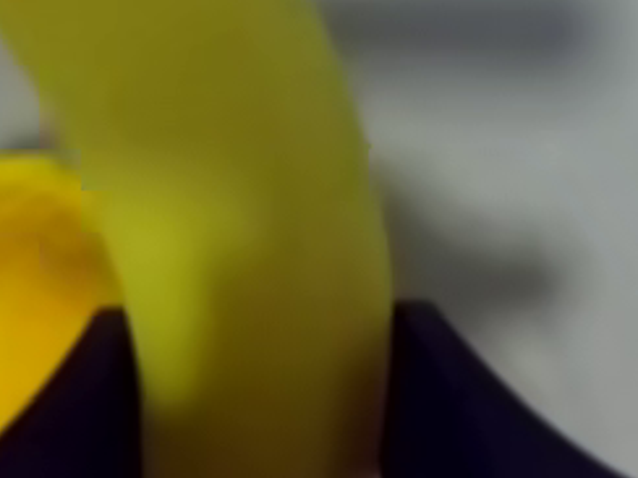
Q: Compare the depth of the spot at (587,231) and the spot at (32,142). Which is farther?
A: the spot at (32,142)
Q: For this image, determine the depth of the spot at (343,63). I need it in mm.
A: 355 mm
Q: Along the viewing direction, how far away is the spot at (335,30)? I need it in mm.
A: 354 mm
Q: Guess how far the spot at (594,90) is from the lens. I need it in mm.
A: 330 mm
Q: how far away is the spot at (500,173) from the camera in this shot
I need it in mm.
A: 344 mm
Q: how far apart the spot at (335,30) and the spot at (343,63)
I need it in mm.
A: 12 mm
